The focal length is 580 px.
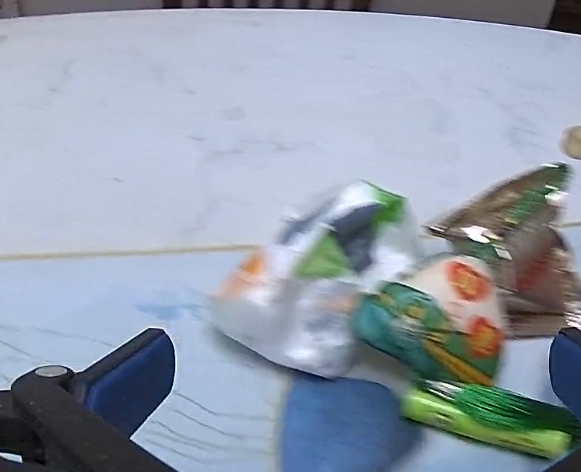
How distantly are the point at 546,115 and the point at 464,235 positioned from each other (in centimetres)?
23.3

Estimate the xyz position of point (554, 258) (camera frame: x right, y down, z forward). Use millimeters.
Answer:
(149, 14, 308)

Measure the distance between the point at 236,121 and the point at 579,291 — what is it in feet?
0.875

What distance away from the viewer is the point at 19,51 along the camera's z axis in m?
0.480

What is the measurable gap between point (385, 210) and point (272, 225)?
0.252 feet

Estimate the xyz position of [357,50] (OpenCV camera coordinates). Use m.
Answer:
(0.059, -0.167, 0.504)

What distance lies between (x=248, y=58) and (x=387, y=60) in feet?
0.403

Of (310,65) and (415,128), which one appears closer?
(415,128)

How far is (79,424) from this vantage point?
8.4 centimetres

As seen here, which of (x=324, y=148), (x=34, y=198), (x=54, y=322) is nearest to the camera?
(x=54, y=322)

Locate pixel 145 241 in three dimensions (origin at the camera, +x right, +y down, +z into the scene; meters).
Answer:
(-0.087, 0.004, 0.342)

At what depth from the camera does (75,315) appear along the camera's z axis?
11.94 inches

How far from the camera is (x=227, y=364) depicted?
29.0 cm

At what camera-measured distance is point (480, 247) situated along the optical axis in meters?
0.287

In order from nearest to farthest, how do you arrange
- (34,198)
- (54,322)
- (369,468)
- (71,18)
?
(369,468)
(54,322)
(34,198)
(71,18)

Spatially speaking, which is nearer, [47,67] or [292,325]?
[292,325]

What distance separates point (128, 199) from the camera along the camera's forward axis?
364mm

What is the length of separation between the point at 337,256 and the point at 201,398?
97 mm

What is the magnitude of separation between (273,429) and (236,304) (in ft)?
0.205

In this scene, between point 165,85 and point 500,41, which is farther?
point 500,41

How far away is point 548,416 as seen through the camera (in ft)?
0.832

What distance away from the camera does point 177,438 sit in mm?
261

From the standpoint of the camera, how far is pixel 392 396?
0.281 metres
